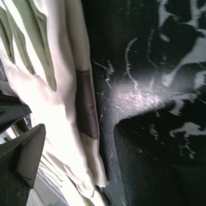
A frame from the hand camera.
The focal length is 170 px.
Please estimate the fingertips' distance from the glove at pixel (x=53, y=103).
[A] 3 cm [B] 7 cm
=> A
